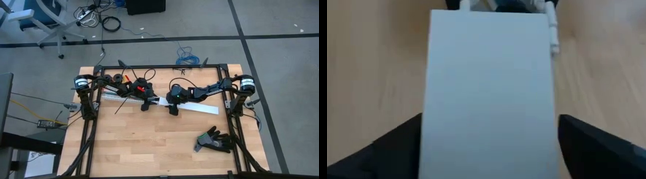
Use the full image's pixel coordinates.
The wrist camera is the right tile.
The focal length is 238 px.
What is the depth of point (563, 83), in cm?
15.2
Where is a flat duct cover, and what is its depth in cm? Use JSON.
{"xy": [488, 104], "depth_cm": 8.2}
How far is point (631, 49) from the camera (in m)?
0.163
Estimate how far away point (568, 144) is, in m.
0.093
